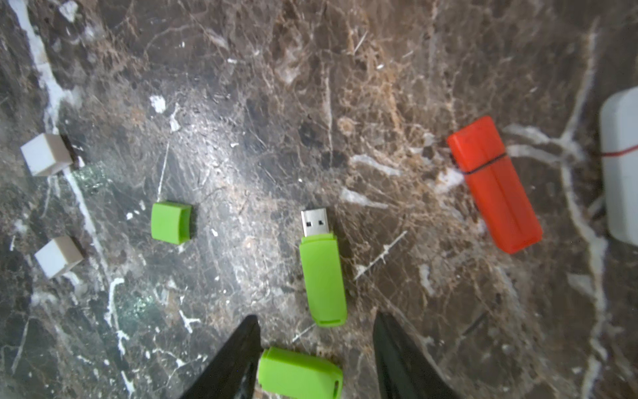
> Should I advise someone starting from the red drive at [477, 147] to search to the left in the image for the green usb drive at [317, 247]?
Yes.
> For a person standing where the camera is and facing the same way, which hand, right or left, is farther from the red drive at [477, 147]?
Left.
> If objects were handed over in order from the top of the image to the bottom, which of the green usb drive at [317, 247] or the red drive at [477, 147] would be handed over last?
The green usb drive.
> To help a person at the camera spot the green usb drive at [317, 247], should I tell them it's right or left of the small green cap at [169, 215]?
Right.
